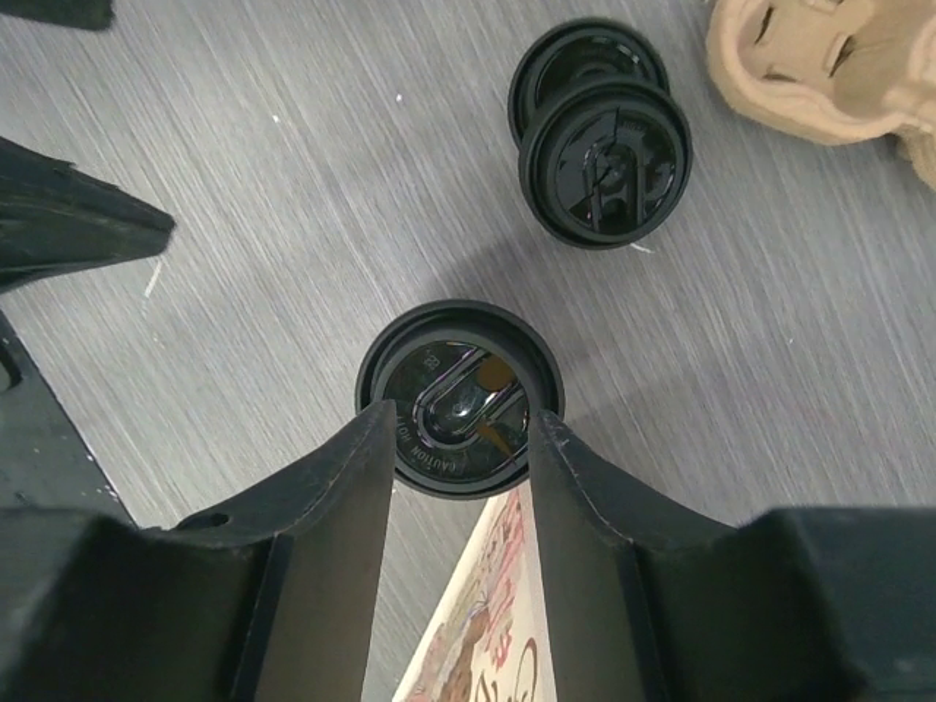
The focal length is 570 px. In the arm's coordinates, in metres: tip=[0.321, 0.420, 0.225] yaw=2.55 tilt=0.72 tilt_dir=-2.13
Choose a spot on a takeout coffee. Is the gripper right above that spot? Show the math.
Takeout coffee: pixel (461, 373)
Where the gripper would land: (469, 364)
Offset right in the picture ≈ -0.003 m
Offset up in the picture ≈ -0.004 m
Picture right, in the arm's axes = (cos(yaw), sin(yaw)) = (cos(2.55), sin(2.55)) = (-0.830, 0.558)
Picture up, in the arm's axes = (-sin(yaw), cos(yaw)) = (-0.558, -0.830)
Move = offset right × picture right + offset up × picture up = -0.003 × (-0.830, 0.558) + (-0.004) × (-0.558, -0.830) = (0.005, 0.002) m
New position = tip + move = (0.321, 0.420) + (0.005, 0.002) = (0.326, 0.422) m
Distance to move = √(0.005² + 0.002²) = 0.005 m
Lined up (within 0.02 m)? 0.005 < 0.02, so yes
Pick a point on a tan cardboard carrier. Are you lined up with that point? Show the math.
Tan cardboard carrier: pixel (819, 66)
Where the gripper would land: (469, 364)
Offset right in the picture ≈ 0.180 m
Offset up in the picture ≈ 0.145 m
Picture right, in the arm's axes = (cos(yaw), sin(yaw)) = (cos(2.55), sin(2.55)) = (-0.830, 0.558)
Picture up, in the arm's axes = (-sin(yaw), cos(yaw)) = (-0.558, -0.830)
Move = offset right × picture right + offset up × picture up = 0.180 × (-0.830, 0.558) + 0.145 × (-0.558, -0.830) = (-0.230, -0.020) m
New position = tip + move = (0.321, 0.420) + (-0.230, -0.020) = (0.091, 0.400) m
Distance to move = √((-0.230)² + (-0.020)²) = 0.231 m
Lined up (within 0.02 m)? 0.231 ≥ 0.02, so no
